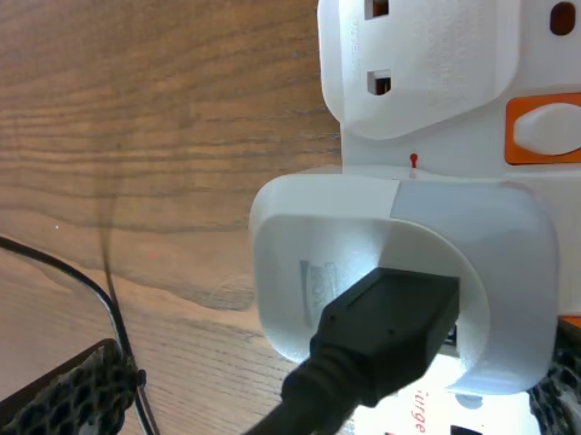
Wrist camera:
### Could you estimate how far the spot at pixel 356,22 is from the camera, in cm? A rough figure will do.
10 cm

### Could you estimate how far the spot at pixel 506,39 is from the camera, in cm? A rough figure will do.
8 cm

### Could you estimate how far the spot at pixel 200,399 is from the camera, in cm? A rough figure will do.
21 cm

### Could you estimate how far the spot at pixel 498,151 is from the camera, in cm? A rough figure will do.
9 cm

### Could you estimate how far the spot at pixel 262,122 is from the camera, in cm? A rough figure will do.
15 cm

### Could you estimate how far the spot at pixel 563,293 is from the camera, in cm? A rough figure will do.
9 cm

